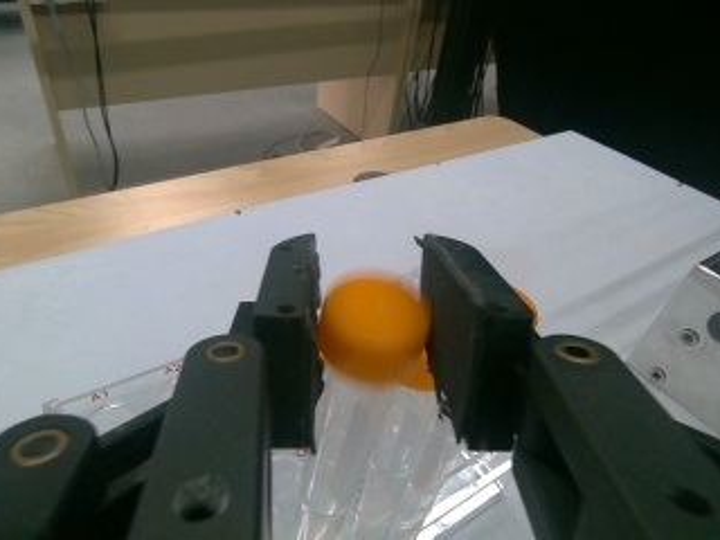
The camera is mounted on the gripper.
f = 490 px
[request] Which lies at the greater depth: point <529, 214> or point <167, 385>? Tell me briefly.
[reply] Between point <529, 214> and point <167, 385>, the one lying at greater depth is point <529, 214>.
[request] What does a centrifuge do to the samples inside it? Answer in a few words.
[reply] Spins them to separate components
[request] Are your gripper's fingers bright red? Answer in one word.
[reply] No
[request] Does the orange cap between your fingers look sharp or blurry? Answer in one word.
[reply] Blurry
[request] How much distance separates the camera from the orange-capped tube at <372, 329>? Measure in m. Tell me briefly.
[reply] Along the camera's viewing axis, the orange-capped tube at <372, 329> is 0.095 m out.
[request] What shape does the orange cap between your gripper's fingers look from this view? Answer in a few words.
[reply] Rounded, almost circular
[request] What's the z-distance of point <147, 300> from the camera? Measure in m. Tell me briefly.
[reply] From the viewpoint of this photo, point <147, 300> is 0.281 m away.
